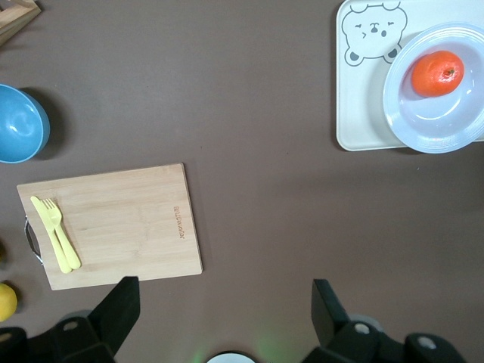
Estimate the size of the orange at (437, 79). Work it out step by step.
True span ≈ 7.5 cm
Edges: (437, 51), (437, 96)
Apparent span = 96 - 51 = 45 px
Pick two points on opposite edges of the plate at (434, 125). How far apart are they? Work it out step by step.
True span ≈ 22.3 cm
Edges: (433, 26), (433, 153)
Apparent span = 153 - 26 = 127 px
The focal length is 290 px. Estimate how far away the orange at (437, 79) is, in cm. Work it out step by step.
Depth = focal length * true span / apparent span = 290 * 7.5 / 45 = 48.3 cm
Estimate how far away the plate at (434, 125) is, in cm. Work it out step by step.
Depth = focal length * true span / apparent span = 290 * 22.3 / 127 = 50.9 cm
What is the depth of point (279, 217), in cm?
60.4
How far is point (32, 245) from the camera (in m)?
0.608
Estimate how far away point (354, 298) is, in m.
0.652
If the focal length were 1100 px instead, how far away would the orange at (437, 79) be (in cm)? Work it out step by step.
Depth = focal length * true span / apparent span = 1100 * 7.5 / 45 = 183.3 cm
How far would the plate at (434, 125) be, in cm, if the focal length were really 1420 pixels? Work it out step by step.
Depth = focal length * true span / apparent span = 1420 * 22.3 / 127 = 249.3 cm
